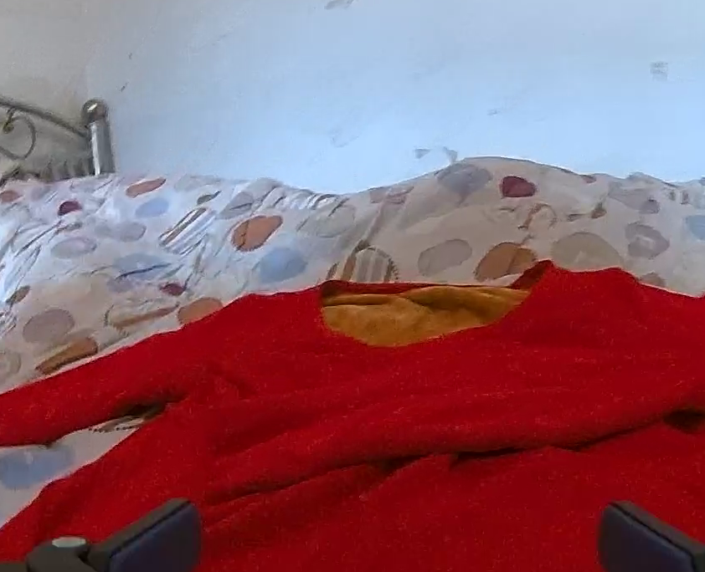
What's the camera's distance to point (x=104, y=343)? Give it in centimetres. Answer in JSON.
Answer:
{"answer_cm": 57.5}
Give a pixel on the patterned duvet, and its distance along the optical axis in centimetres. Answer in JSON.
Answer:
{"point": [193, 252], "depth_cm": 74.2}
At which pixel can you see the red knit sweater, and how far away, in centimetres? Answer in JSON.
Answer:
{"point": [394, 445], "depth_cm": 26.5}
